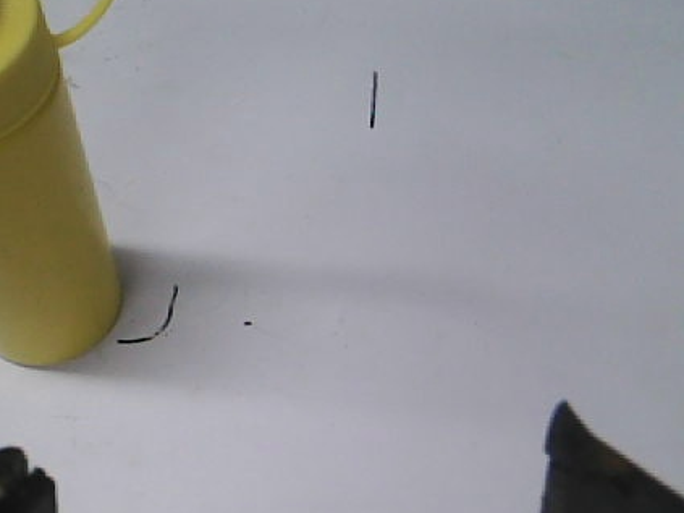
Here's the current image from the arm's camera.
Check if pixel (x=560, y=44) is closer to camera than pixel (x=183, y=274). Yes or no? no
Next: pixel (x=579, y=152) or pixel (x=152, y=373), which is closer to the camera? pixel (x=152, y=373)
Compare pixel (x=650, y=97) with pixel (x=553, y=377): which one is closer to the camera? pixel (x=553, y=377)
